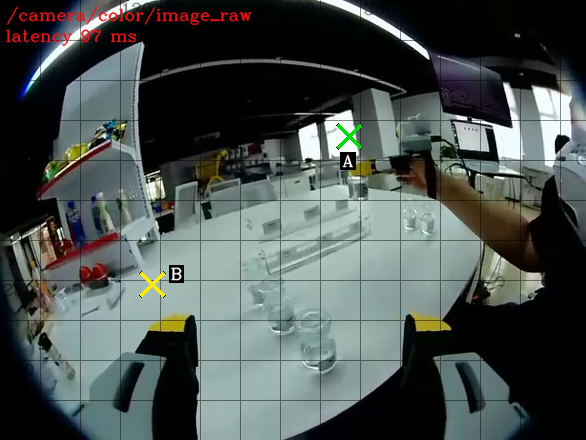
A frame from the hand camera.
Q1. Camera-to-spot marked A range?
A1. 4.98 m.

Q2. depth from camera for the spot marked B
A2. 0.45 m.

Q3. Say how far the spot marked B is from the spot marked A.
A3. 5.58 m.

